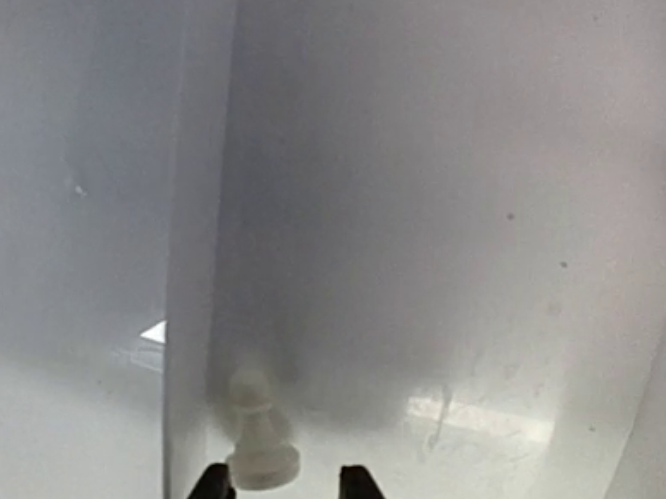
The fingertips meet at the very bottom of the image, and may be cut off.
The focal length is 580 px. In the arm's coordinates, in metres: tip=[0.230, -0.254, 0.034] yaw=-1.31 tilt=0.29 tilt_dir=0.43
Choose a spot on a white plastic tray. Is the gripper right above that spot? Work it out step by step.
White plastic tray: at (390, 79)
Where the gripper would land: (292, 427)
Error right in the picture ≈ 0.017 m
Error up in the picture ≈ 0.071 m
Picture right, in the arm's axes = (cos(yaw), sin(yaw)) = (cos(-1.31), sin(-1.31)) = (0.258, -0.966)
Picture up, in the arm's axes = (-sin(yaw), cos(yaw)) = (0.966, 0.258)
Move = error right * picture right + error up * picture up = 0.017 * (0.258, -0.966) + 0.071 * (0.966, 0.258) = (0.073, 0.002) m
Goal = tip + move = (0.230, -0.254) + (0.073, 0.002) = (0.303, -0.252) m
Distance to move = sqrt(0.073^2 + 0.002^2) = 0.073 m
Lined up (within 0.02 m)? 0.073 >= 0.02, so no
